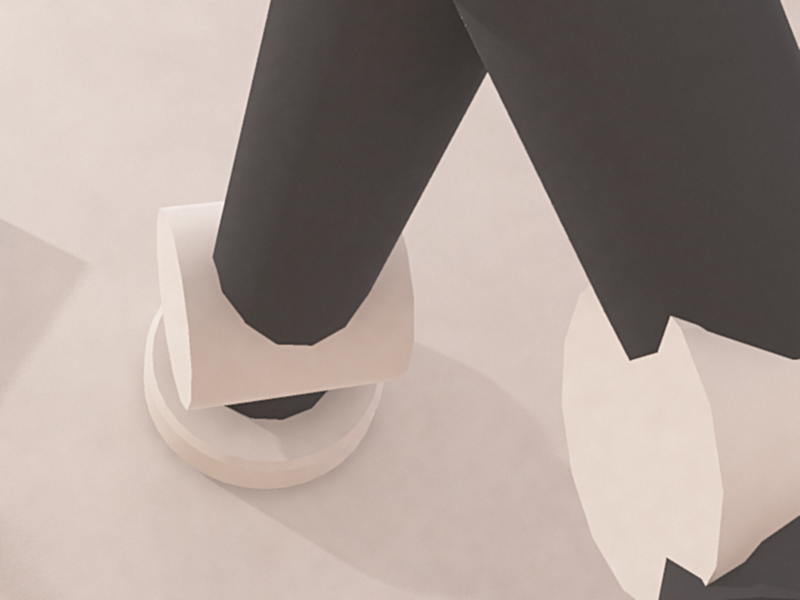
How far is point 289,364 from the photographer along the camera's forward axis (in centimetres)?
67.4

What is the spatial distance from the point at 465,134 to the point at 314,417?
0.261 meters

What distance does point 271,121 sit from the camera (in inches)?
19.43

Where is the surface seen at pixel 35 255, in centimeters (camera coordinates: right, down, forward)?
(-22.2, -2.7, 81.8)

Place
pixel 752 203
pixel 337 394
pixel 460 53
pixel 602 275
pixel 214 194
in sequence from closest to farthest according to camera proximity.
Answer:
pixel 752 203, pixel 602 275, pixel 460 53, pixel 337 394, pixel 214 194

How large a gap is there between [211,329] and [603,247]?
1.031 ft

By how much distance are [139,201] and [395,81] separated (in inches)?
17.62

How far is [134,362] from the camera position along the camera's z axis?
0.795m

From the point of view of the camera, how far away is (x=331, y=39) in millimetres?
424

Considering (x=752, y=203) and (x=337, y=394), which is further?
(x=337, y=394)

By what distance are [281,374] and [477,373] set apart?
19.0cm

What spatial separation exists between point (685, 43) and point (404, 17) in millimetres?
94

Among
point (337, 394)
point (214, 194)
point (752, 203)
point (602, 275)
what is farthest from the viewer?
point (214, 194)

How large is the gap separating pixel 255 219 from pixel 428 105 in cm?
13.6

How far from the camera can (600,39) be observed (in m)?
0.340

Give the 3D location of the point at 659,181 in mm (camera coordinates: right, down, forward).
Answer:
(69, -31, 355)

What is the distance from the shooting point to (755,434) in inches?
14.33

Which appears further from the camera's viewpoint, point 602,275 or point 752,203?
point 602,275

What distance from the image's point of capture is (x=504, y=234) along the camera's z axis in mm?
890

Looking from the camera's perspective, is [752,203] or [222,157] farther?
[222,157]

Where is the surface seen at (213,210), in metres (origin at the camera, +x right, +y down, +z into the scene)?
(-0.095, -0.045, 0.681)

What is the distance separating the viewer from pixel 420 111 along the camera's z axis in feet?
1.488

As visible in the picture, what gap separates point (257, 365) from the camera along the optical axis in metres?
0.668
